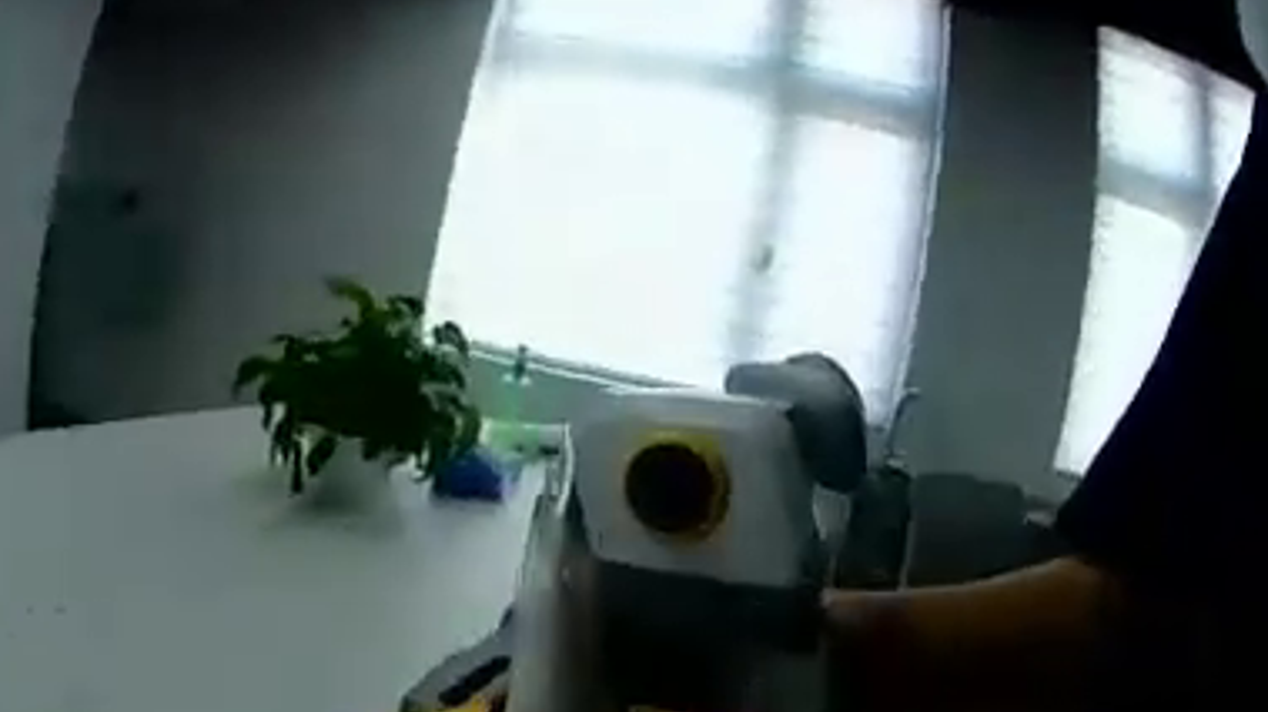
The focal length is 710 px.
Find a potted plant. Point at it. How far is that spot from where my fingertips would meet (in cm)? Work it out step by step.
Where the fingertips would meet: pixel (544, 659), depth ≈ 12.4 cm
Potted plant: pixel (369, 396), depth ≈ 103.5 cm
Forward = object depth − fingertip depth = 103.5 − 12.4 = 91.1 cm
Right of the fingertips ≈ -28.0 cm
Down from the fingertips ≈ -3.7 cm
Straight-line distance = √(forward² + right² + down²) = √(91.1² + (-28.0)² + (-3.7)²) = 95.4 cm
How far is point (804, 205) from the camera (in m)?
2.36
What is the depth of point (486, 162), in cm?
266.6
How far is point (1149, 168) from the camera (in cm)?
189.9
